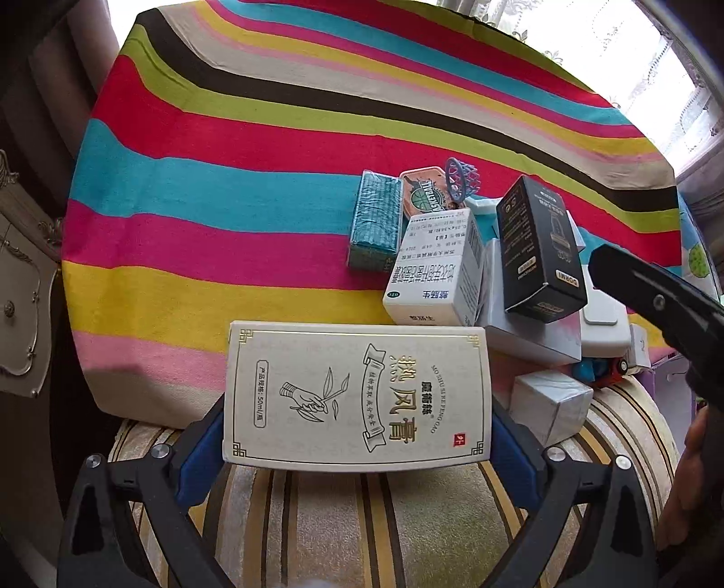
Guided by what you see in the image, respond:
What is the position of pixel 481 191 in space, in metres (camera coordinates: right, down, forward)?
(0.121, -0.118, 0.234)

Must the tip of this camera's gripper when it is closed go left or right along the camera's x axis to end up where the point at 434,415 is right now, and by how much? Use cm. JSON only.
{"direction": "right", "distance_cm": 2.6}

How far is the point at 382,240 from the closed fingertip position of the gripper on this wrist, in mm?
84

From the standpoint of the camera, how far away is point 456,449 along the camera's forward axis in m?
0.08

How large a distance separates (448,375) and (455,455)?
2.8 centimetres

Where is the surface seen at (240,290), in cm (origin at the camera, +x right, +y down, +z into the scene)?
(-7.4, -1.4, 16.6)

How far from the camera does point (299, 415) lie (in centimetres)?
8.3

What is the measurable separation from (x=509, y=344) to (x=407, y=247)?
8.8 cm

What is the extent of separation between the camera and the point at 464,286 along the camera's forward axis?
136 mm

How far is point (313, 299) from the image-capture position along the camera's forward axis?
17.4 centimetres

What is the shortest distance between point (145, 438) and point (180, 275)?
10.8cm

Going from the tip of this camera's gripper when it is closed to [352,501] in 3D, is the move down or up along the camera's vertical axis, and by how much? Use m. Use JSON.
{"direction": "down", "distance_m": 0.052}

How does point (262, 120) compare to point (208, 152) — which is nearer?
point (208, 152)

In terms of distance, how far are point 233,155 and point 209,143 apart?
29 millimetres

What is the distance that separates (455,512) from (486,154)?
337mm

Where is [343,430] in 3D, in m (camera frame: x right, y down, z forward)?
(-0.004, 0.037, 0.083)

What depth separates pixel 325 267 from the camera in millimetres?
182

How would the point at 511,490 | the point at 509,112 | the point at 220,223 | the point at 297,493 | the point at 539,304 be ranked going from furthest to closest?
the point at 509,112, the point at 220,223, the point at 539,304, the point at 297,493, the point at 511,490

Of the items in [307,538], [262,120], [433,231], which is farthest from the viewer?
[262,120]

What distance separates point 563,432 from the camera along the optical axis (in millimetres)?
125

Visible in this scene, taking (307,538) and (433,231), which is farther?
(433,231)

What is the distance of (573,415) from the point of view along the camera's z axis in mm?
124

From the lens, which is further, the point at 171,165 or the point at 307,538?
the point at 171,165

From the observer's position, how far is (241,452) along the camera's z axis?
0.256 feet

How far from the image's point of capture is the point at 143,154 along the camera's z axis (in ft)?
0.50

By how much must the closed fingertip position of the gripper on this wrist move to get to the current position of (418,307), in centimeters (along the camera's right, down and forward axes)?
(3.1, -3.7, 0.5)

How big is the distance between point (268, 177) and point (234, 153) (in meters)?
0.04
